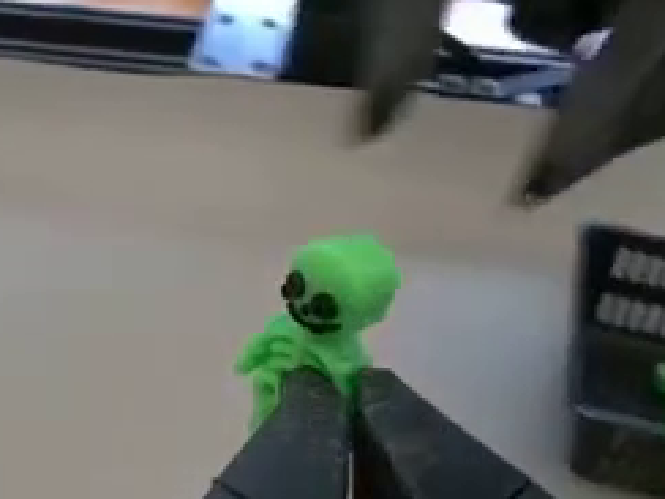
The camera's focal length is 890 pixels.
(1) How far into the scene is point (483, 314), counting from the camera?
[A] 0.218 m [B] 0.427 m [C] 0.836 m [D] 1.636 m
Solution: [B]
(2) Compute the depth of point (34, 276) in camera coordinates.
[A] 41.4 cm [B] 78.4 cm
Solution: [A]
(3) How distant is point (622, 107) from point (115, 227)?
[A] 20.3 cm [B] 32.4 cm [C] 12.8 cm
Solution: [B]
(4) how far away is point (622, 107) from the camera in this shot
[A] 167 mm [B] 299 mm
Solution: [A]
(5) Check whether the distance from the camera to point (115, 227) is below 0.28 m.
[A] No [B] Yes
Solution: [A]
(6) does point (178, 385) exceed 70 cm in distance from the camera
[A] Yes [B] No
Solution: [B]
